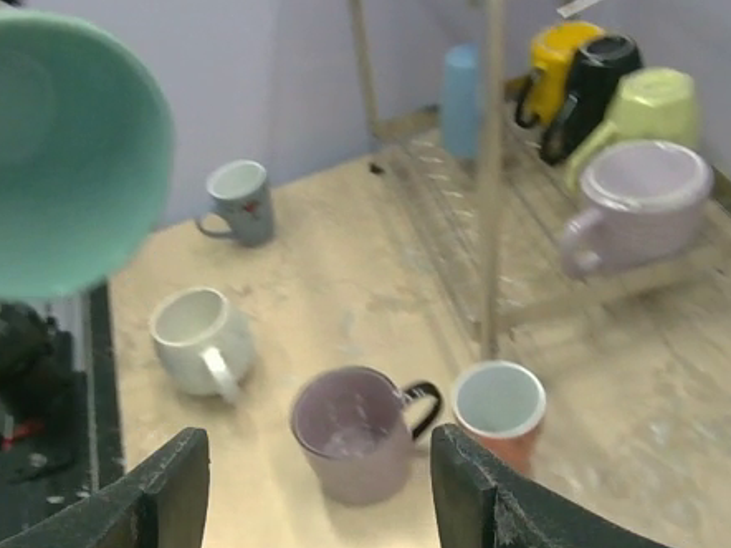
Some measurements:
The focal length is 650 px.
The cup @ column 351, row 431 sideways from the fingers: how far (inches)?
right: 1.0
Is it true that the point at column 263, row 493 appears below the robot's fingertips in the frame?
yes
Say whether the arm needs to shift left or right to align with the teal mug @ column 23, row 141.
left
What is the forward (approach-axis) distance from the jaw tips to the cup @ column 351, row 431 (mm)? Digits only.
238
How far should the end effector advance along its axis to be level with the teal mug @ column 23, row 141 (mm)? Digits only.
128
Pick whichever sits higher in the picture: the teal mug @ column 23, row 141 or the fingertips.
the teal mug @ column 23, row 141
